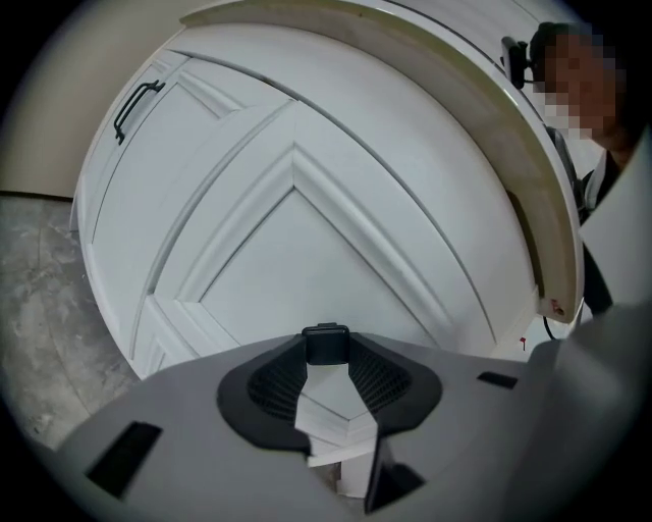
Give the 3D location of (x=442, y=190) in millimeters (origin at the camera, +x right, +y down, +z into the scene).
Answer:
(489, -297, 515)

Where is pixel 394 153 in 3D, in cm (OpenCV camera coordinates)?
(27.7, -43.2, 50.9)

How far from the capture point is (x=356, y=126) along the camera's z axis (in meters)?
0.491

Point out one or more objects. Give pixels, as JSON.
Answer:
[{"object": "black handle", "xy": [327, 341]}]

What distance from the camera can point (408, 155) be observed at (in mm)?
508

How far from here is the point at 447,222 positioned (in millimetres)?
527

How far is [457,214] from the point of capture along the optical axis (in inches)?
20.49

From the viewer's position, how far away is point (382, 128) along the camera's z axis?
499 millimetres

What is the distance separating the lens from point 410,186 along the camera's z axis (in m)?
0.521

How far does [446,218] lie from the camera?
0.526 metres

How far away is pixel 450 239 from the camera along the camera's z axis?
53.3cm
